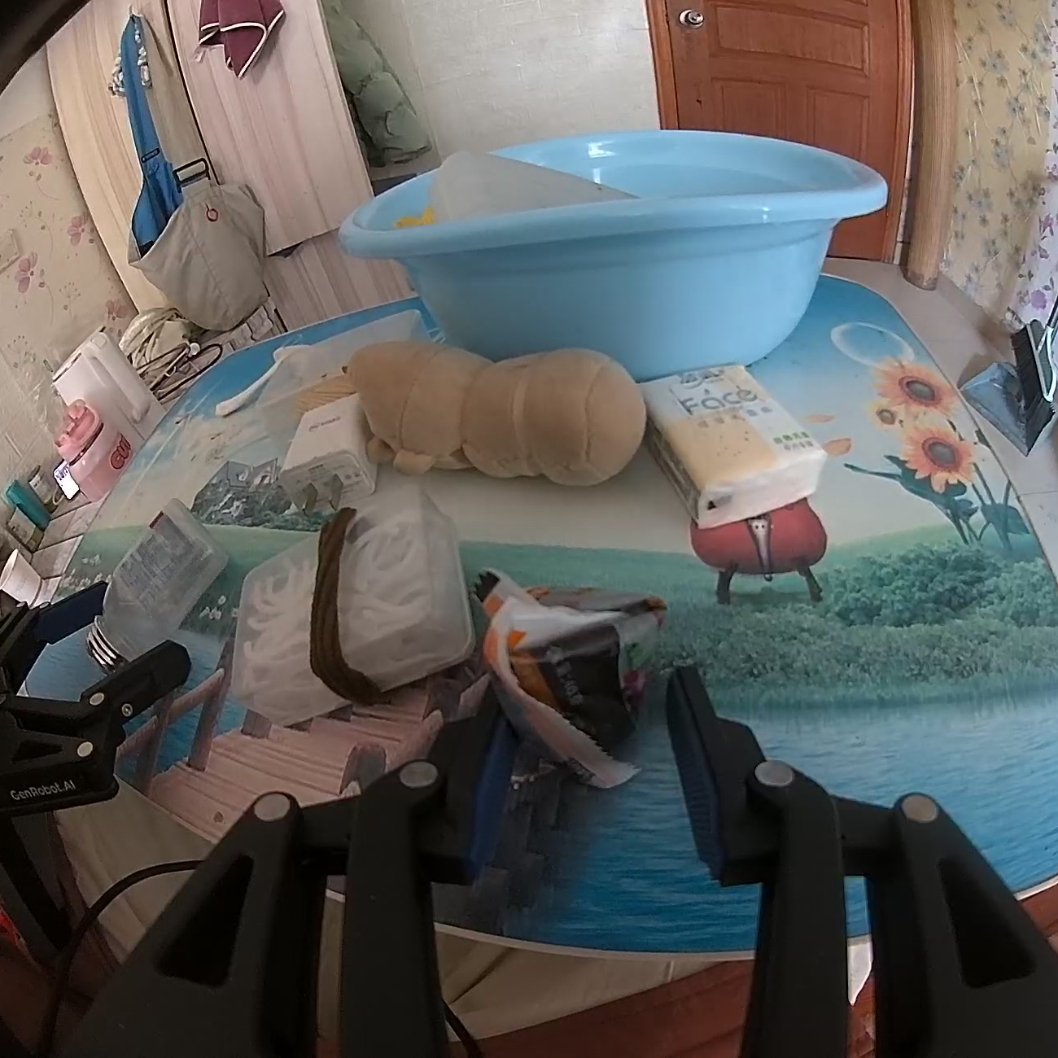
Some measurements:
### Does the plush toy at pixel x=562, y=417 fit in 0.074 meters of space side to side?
Yes

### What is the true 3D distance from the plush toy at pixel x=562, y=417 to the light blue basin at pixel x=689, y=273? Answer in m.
~0.063 meters

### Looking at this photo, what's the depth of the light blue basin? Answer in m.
~0.138 meters

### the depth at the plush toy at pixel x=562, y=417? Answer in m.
~0.138 meters

